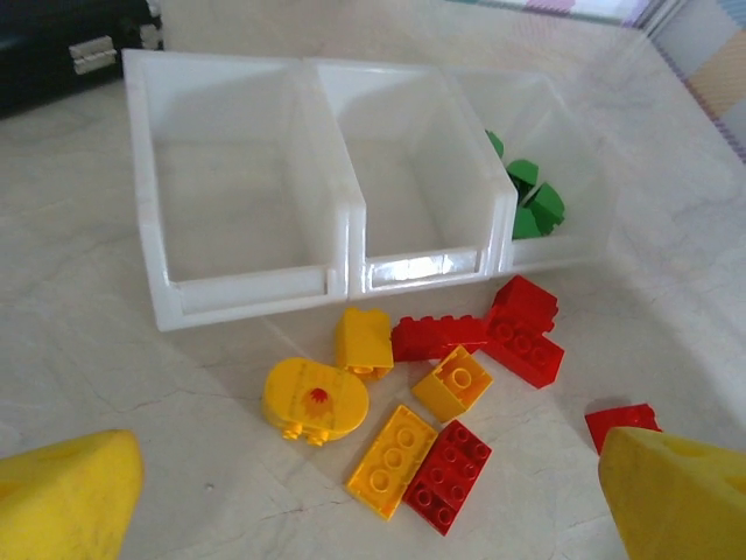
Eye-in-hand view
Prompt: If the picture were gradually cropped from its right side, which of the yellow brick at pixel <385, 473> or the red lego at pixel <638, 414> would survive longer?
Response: The yellow brick

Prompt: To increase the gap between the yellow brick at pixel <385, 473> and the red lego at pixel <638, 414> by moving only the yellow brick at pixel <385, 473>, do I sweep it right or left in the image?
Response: Left

